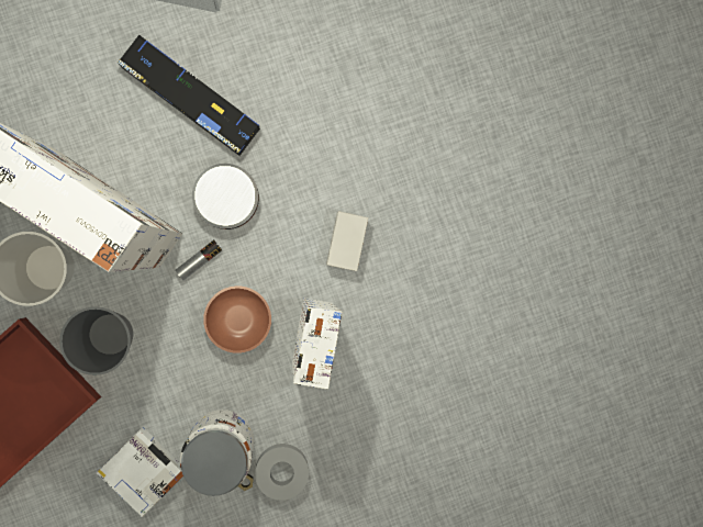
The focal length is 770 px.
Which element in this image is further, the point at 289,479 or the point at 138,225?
the point at 289,479

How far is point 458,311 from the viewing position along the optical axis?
106.5cm

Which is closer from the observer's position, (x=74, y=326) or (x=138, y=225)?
(x=138, y=225)

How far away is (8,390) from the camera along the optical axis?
1012 mm

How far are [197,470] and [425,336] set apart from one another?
1.147 feet

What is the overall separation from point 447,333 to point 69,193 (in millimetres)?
545

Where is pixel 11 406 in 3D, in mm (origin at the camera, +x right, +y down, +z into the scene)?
(-441, 186, 1012)

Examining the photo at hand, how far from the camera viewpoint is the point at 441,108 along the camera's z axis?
1060 mm

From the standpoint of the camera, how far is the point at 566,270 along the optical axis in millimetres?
1078

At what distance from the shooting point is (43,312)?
40.06 inches

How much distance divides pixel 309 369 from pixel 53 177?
336 mm

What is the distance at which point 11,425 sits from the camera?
1.01 m

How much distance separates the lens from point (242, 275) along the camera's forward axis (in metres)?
1.04

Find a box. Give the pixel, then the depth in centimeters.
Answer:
(347, 240), 101.9 centimeters

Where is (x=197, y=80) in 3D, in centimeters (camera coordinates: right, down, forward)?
(-19.8, -23.5, 99.8)

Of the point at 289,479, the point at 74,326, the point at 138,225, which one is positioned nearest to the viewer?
the point at 138,225

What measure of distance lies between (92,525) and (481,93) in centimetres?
78.1

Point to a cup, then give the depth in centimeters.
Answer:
(30, 268), 101.2 centimeters

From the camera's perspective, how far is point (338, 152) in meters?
1.05
